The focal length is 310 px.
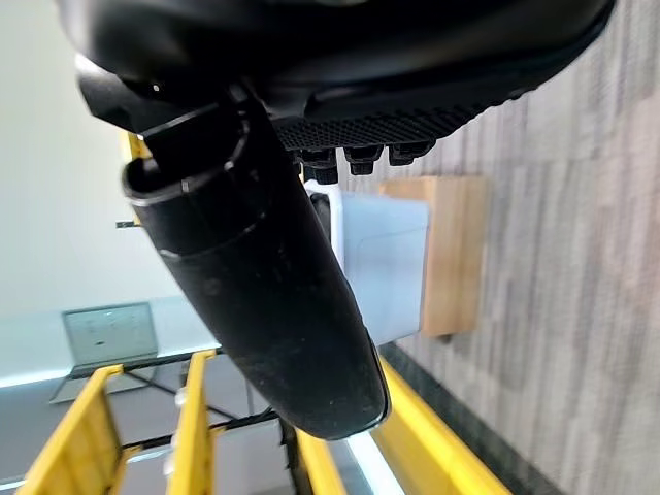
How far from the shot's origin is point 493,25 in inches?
1.74

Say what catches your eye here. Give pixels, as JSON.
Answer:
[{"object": "box", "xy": [384, 263]}]

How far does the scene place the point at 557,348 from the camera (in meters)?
0.737

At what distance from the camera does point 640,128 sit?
0.554 metres

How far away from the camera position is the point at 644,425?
0.577m

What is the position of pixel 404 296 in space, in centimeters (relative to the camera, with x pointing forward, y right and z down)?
(91.2, 22.7, 11.9)

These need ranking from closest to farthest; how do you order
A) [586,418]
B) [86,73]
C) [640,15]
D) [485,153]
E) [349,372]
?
[86,73]
[349,372]
[640,15]
[586,418]
[485,153]

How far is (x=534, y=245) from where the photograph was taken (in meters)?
0.776

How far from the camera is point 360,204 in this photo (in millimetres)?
799

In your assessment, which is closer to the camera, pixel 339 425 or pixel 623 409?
pixel 339 425

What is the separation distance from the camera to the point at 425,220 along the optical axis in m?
0.888

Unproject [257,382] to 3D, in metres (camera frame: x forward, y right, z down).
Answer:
(0.075, -0.017, 0.030)

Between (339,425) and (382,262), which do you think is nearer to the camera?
(339,425)

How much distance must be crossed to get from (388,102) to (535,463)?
1087 mm

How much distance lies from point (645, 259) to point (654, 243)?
3.1cm

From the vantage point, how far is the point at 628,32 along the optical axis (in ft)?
1.814

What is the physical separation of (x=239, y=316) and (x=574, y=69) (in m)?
0.900

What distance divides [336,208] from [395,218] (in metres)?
0.180
